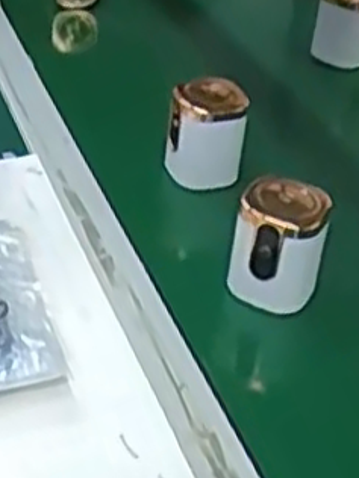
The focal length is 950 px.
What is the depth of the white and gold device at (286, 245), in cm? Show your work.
Endpoints: (292, 179), (263, 311)
Actual span ≈ 9.0 cm
Span in the image = √((292 − 263)² + (311 − 179)²) = 135 px
Distance from the camera = focal length × actual span ÷ span in the image = 950 × 9.0 ÷ 135 = 63.3 cm
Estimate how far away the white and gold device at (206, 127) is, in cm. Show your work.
Endpoints: (206, 76), (206, 191)
Actual span ≈ 9.2 cm
Span in the image = 191 − 76 = 115 px
Distance from the camera = focal length × actual span ÷ span in the image = 950 × 9.2 ÷ 115 = 76.0 cm
